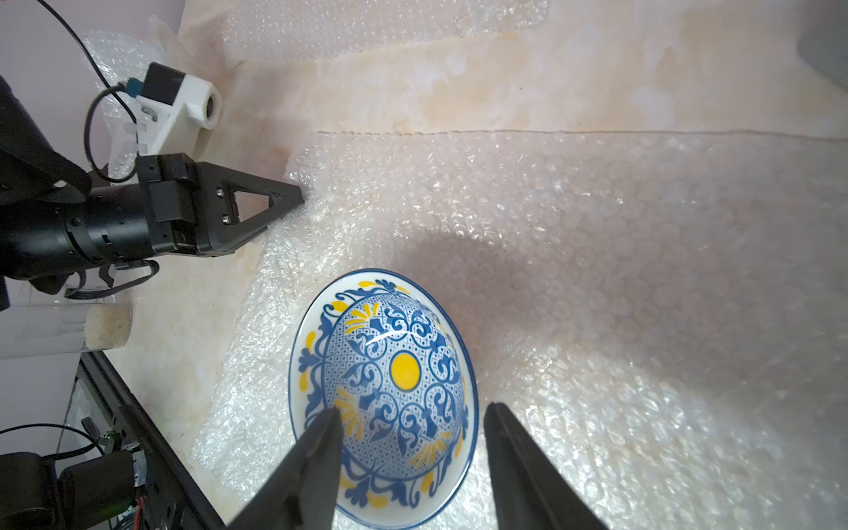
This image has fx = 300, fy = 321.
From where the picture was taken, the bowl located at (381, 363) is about 19.7cm away.
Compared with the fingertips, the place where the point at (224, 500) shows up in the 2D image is lower.
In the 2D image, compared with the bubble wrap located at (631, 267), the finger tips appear lower.
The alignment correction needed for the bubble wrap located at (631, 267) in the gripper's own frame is 11.3cm right and 1.4cm up.
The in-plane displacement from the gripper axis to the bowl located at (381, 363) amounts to 2.4cm left and 5.8cm down.
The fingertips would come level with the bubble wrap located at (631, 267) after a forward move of 7.6cm.
